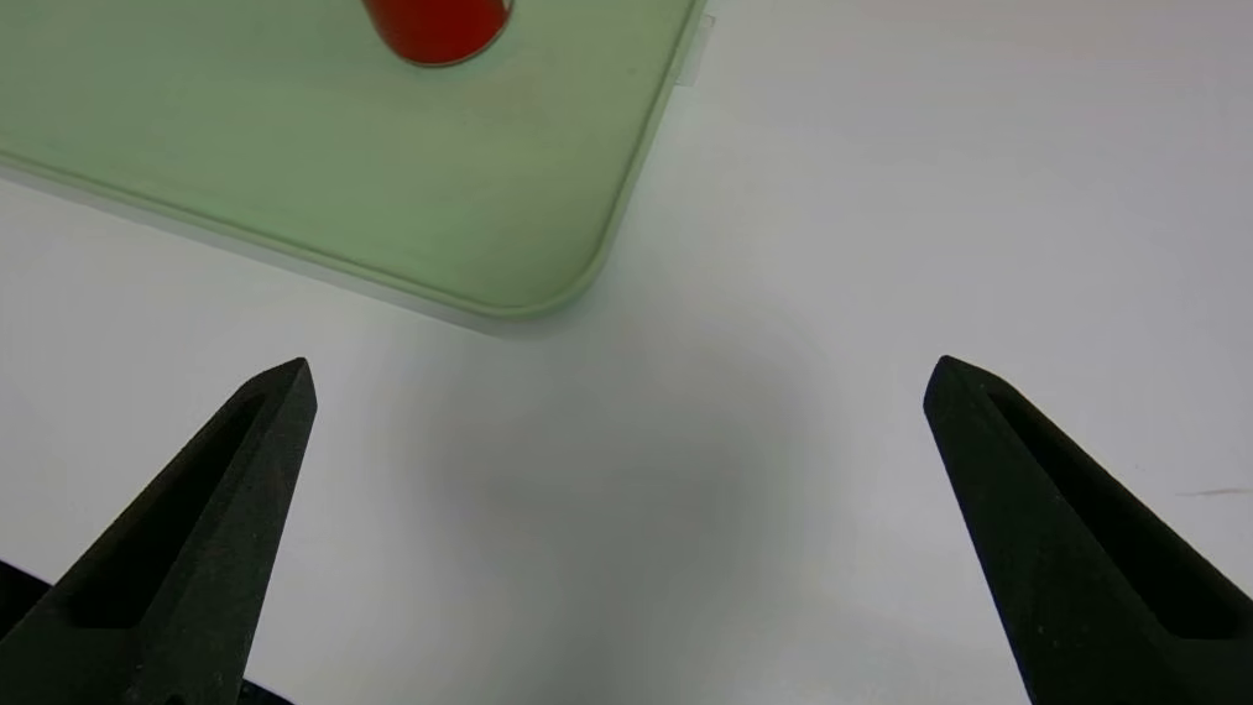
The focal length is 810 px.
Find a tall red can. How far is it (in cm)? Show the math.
Location: (434, 6)
Edge pixels: (371, 16), (507, 16)
Size in the image = 507 - 371 = 136 px
Actual size: about 5.0 cm
Depth = focal length * actual size / size in the image = 810 * 5.0 / 136 = 29.8 cm
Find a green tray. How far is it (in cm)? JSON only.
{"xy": [198, 89], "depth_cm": 32.8}
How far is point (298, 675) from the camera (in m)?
0.269
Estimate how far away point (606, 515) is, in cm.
26.3
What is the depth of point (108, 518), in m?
0.295
